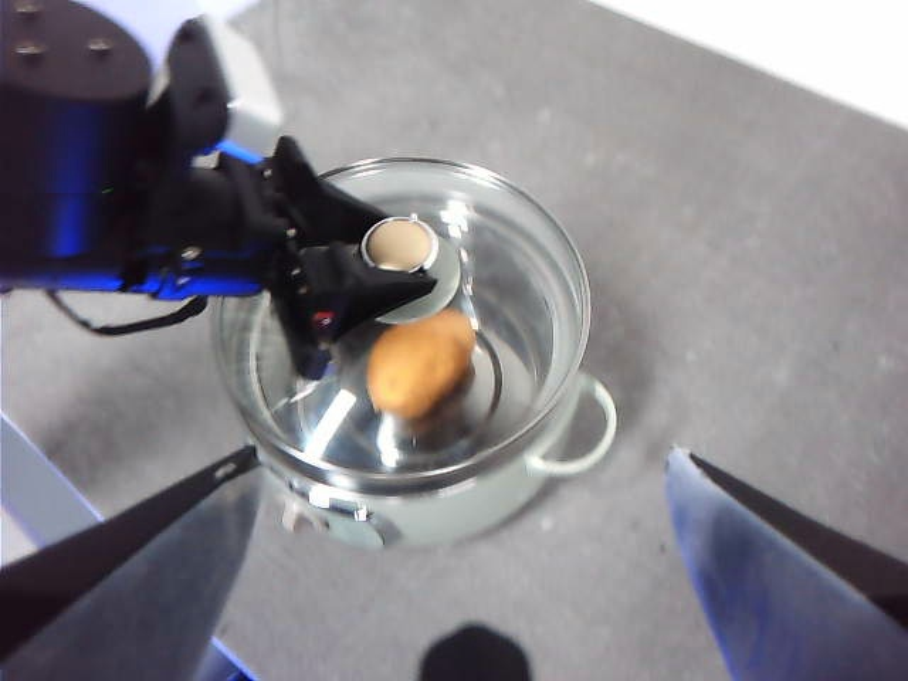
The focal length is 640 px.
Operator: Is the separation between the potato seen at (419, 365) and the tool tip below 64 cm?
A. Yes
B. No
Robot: A
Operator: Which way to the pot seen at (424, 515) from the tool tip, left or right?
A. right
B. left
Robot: B
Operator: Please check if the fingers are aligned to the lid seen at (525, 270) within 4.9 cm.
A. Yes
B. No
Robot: B
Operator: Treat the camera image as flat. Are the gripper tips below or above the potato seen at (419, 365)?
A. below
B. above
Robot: A
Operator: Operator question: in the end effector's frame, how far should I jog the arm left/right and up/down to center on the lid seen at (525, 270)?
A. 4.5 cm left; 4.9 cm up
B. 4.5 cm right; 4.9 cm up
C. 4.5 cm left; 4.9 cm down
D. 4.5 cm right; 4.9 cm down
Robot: D
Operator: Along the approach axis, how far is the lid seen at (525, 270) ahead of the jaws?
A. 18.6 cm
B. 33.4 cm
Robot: B
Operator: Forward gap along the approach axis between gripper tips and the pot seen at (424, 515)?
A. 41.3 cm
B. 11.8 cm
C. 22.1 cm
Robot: C
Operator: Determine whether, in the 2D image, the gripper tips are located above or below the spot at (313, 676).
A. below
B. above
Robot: B
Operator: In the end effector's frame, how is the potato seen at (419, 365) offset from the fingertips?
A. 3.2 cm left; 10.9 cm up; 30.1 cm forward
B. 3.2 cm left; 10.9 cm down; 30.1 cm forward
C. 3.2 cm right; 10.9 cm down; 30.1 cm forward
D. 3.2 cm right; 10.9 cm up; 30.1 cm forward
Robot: B
